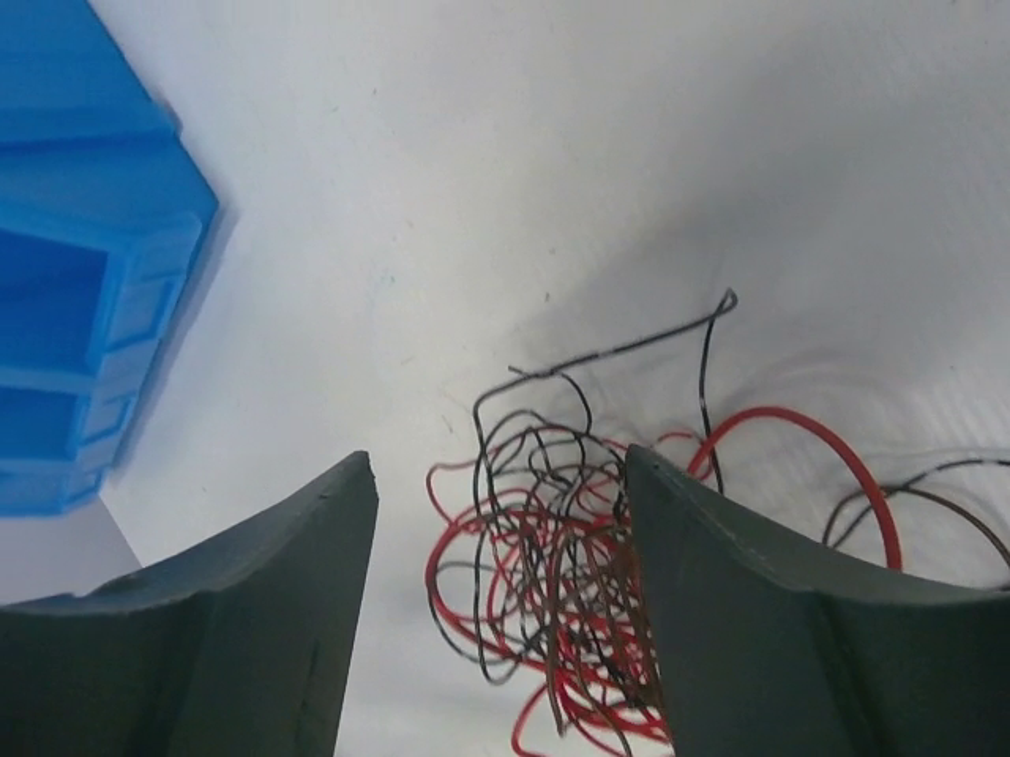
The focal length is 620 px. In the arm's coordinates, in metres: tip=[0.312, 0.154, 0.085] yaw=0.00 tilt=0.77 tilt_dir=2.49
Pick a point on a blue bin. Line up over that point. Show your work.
Blue bin: pixel (106, 204)
Going straight down, the gripper lands at: (642, 361)
Offset right in the image: about -0.230 m
Offset up in the image: about 0.038 m
Image right, in the arm's axes = (cos(yaw), sin(yaw)) = (cos(0.00), sin(0.00)) = (1.000, 0.000)
Image up, in the arm's axes = (-sin(yaw), cos(yaw)) = (0.000, 1.000)
Move = offset right * image right + offset up * image up = -0.230 * (1.000, 0.000) + 0.038 * (0.000, 1.000) = (-0.230, 0.038) m
New position = tip + move = (0.312, 0.154) + (-0.230, 0.038) = (0.082, 0.192) m
Length of the move = sqrt((-0.230)^2 + 0.038^2) = 0.233 m
Already lined up (within 0.02 m)? 0.233 >= 0.02, so no
